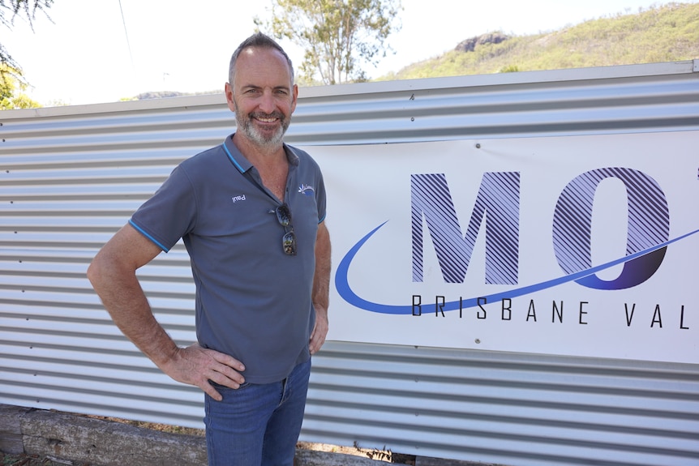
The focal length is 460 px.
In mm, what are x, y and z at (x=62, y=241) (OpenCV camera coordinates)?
(-2036, 63, 3271)

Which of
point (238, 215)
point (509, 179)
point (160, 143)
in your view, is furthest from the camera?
point (160, 143)

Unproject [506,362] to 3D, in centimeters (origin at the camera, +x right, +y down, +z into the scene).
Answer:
(90, 75, 265)

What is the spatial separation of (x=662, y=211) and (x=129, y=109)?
10.5 ft

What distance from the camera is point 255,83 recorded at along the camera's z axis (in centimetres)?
189

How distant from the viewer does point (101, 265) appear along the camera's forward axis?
1.72m

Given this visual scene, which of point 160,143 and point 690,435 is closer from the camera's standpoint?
point 690,435

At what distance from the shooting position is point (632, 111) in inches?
93.5

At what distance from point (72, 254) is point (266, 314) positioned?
2137mm

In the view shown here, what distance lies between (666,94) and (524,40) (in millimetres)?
34789

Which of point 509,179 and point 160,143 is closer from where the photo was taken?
point 509,179

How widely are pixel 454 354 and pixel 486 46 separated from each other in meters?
34.9

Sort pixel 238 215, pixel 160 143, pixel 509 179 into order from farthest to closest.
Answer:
pixel 160 143, pixel 509 179, pixel 238 215

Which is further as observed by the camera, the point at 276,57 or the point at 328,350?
the point at 328,350

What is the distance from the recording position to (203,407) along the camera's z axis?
3139 millimetres

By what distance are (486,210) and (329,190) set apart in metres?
0.91

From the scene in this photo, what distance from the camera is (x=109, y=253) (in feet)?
5.66

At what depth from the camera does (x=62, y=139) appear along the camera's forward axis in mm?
3209

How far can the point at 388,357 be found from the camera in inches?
111

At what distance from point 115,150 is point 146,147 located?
243 millimetres

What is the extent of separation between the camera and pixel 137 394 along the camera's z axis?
3.27 metres

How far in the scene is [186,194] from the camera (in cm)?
175

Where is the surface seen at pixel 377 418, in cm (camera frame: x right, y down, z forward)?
(17, 116, 288)
